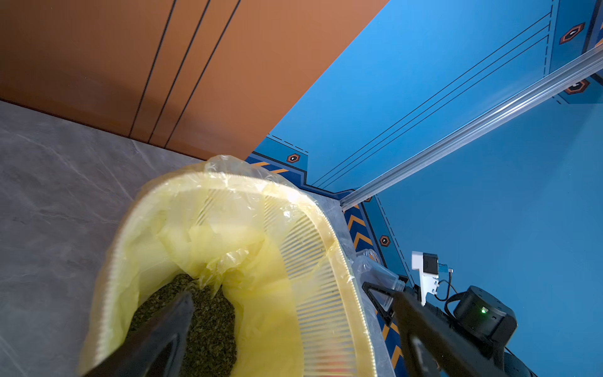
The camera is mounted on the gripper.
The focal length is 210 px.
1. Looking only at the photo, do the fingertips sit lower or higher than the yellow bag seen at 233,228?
lower
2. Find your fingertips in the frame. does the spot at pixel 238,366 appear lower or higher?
lower
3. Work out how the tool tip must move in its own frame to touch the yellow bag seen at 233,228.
8.6 cm left / 9.6 cm down / 17.5 cm forward
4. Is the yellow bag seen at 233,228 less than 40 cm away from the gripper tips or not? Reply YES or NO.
YES
